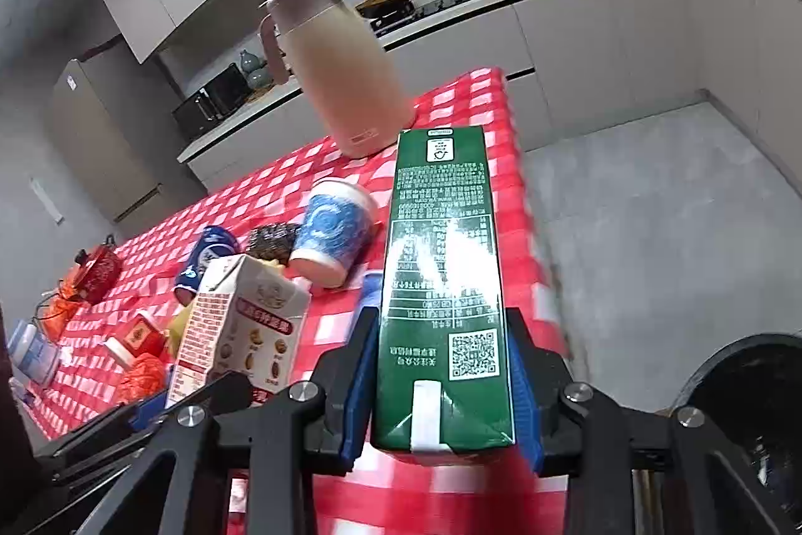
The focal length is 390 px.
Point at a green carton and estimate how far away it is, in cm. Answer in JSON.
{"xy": [442, 401], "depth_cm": 9.1}
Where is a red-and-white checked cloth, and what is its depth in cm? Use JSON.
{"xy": [401, 529], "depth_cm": 16.4}
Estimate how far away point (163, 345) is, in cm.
40.9
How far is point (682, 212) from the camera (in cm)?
126.0
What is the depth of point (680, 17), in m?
1.35
